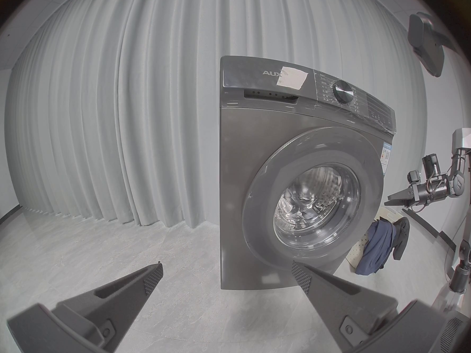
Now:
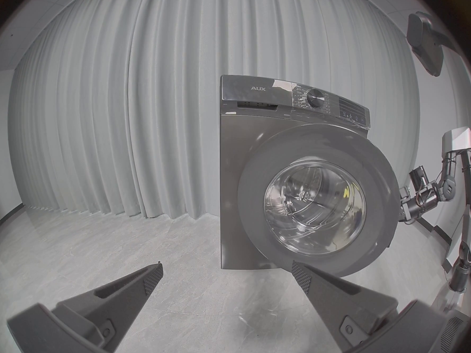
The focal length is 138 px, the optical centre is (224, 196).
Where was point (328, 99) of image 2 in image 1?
[356, 94]
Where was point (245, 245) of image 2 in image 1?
[249, 267]
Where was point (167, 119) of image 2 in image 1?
[160, 118]
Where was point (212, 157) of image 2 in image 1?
[211, 160]
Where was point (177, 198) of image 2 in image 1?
[172, 204]
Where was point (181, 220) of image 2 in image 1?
[178, 229]
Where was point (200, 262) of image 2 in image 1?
[197, 279]
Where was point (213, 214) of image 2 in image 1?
[213, 222]
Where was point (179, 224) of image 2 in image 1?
[175, 233]
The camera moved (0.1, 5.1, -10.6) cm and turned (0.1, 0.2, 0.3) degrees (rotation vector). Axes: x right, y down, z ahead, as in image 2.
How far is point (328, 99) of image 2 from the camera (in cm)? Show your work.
Match in image 1: (356, 94)
Lens distortion: too large to triangulate
Depth by eye ≈ 32.5 cm
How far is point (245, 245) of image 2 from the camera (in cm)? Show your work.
Match in image 1: (249, 267)
Lens distortion: too large to triangulate
Depth by eye ≈ 58.9 cm
